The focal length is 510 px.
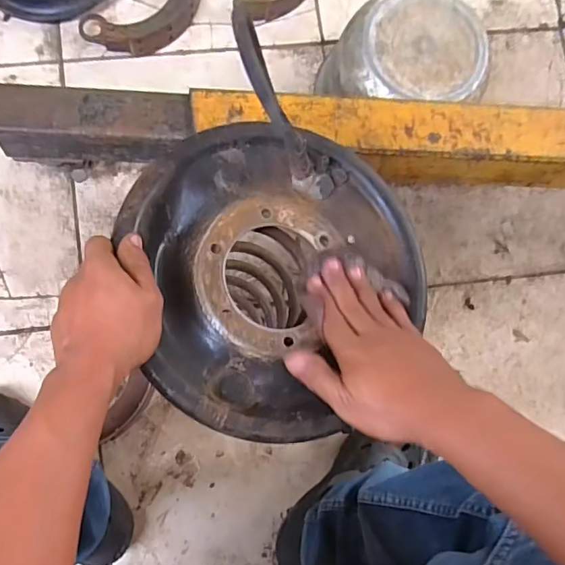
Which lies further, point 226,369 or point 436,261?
point 436,261

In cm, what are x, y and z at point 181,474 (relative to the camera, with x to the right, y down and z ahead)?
(-14.0, 26.6, 65.6)

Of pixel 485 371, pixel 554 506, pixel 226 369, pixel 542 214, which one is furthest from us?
pixel 542 214

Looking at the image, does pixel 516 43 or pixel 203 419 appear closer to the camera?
pixel 203 419

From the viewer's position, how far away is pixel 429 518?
467 mm

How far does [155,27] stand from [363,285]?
0.579m

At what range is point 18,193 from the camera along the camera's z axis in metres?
0.713

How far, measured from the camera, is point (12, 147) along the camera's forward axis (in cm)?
60.7

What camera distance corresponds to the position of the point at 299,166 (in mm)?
444

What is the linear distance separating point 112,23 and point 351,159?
19.20 inches

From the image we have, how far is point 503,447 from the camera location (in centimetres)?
31.0

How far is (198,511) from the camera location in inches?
25.56

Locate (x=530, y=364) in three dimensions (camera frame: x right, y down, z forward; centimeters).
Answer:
(36.2, 12.8, 78.9)

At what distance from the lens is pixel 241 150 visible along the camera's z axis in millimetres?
454

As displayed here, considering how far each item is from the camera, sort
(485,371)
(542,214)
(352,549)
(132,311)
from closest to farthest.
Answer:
(132,311) → (352,549) → (485,371) → (542,214)

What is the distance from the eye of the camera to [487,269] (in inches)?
32.35

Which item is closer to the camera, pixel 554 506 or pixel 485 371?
pixel 554 506

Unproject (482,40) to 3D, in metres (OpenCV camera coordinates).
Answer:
(0.254, -0.307, 0.751)

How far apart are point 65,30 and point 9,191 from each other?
25.8 centimetres

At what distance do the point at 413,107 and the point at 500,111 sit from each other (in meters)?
0.109

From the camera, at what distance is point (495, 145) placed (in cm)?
66.5

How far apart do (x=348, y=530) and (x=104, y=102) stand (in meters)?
0.561

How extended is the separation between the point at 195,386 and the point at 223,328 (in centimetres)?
5.4
